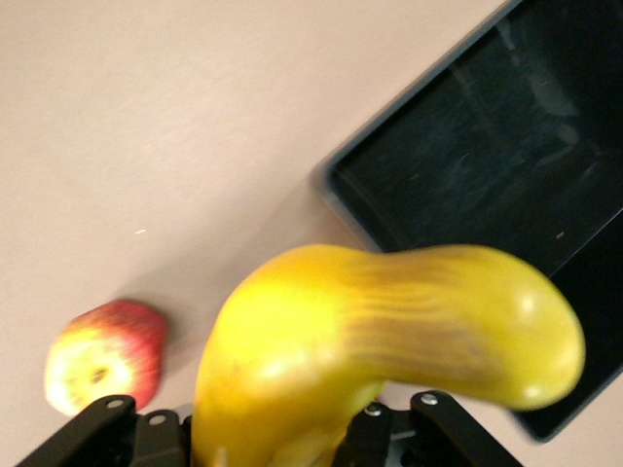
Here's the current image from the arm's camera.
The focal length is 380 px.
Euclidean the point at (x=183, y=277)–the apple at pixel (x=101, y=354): 0.08 m
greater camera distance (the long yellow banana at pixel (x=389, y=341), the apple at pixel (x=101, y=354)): The apple
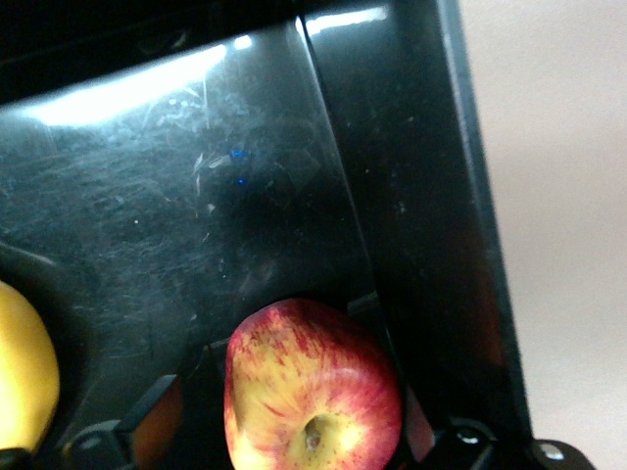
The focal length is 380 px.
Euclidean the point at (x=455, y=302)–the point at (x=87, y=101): 0.15 m
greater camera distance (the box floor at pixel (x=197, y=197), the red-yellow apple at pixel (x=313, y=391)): The box floor
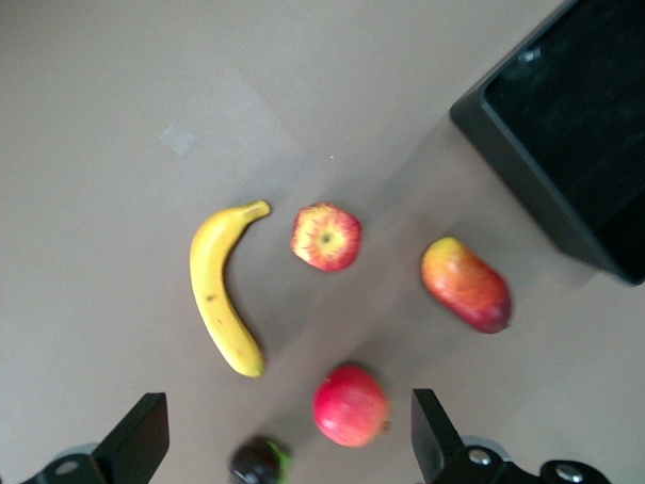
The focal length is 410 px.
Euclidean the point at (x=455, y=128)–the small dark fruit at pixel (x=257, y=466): 0.42 m
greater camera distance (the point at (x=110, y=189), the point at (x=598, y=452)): The point at (x=598, y=452)
